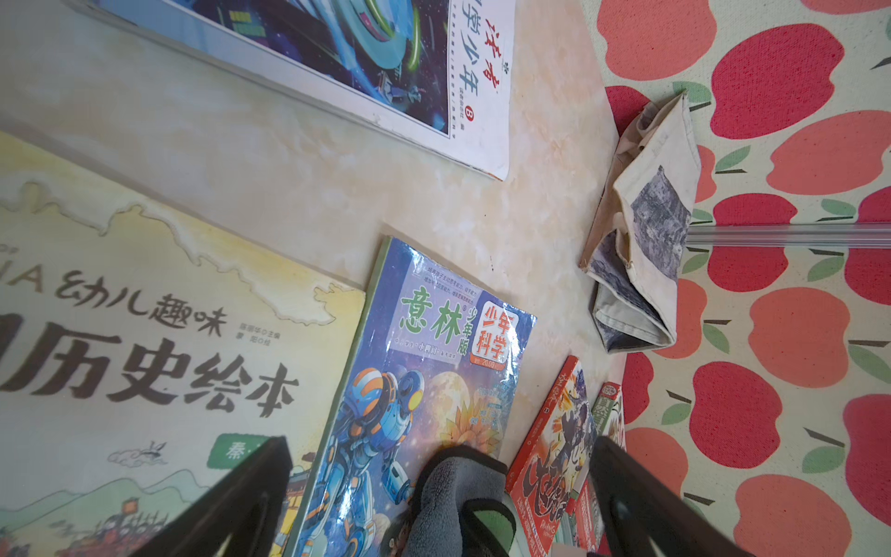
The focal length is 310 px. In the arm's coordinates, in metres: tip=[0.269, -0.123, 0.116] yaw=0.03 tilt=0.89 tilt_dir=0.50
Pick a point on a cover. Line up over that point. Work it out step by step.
Cover: pixel (428, 385)
Where the gripper would land: (299, 362)
Error right in the image ≈ 0.093 m
Error up in the image ≈ -0.044 m
Image right, in the arm's axes = (cos(yaw), sin(yaw)) = (cos(0.03), sin(0.03)) = (1.000, 0.030)
Image up, in the arm's axes = (-sin(yaw), cos(yaw)) = (-0.030, 1.000)
Move = error right × image right + error up × image up = 0.093 × (1.000, 0.030) + (-0.044) × (-0.030, 1.000) = (0.094, -0.041) m
New position = tip + move = (0.269, -0.123) + (0.094, -0.041) = (0.363, -0.164) m
Distance to move = √(0.094² + (-0.041)²) = 0.103 m
Already lined up (within 0.02 m)? 0.103 ≥ 0.02, so no
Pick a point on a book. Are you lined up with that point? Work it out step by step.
Book: pixel (406, 66)
Where the gripper would land: (299, 362)
Error right in the image ≈ 0.074 m
Error up in the image ≈ 0.161 m
Image right, in the arm's axes = (cos(yaw), sin(yaw)) = (cos(0.03), sin(0.03)) = (1.000, 0.030)
Image up, in the arm's axes = (-sin(yaw), cos(yaw)) = (-0.030, 1.000)
Move = error right × image right + error up × image up = 0.074 × (1.000, 0.030) + 0.161 × (-0.030, 1.000) = (0.069, 0.163) m
New position = tip + move = (0.269, -0.123) + (0.069, 0.163) = (0.338, 0.040) m
Distance to move = √(0.069² + 0.163²) = 0.177 m
Lined up (within 0.02 m)? 0.177 ≥ 0.02, so no
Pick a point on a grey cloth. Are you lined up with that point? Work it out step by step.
Grey cloth: pixel (462, 480)
Where the gripper would land: (299, 362)
Error right in the image ≈ 0.112 m
Error up in the image ≈ -0.117 m
Image right, in the arm's axes = (cos(yaw), sin(yaw)) = (cos(0.03), sin(0.03)) = (1.000, 0.030)
Image up, in the arm's axes = (-sin(yaw), cos(yaw)) = (-0.030, 1.000)
Move = error right × image right + error up × image up = 0.112 × (1.000, 0.030) + (-0.117) × (-0.030, 1.000) = (0.116, -0.114) m
New position = tip + move = (0.269, -0.123) + (0.116, -0.114) = (0.385, -0.237) m
Distance to move = √(0.116² + (-0.114)²) = 0.163 m
Lined up (within 0.02 m)? 0.163 ≥ 0.02, so no
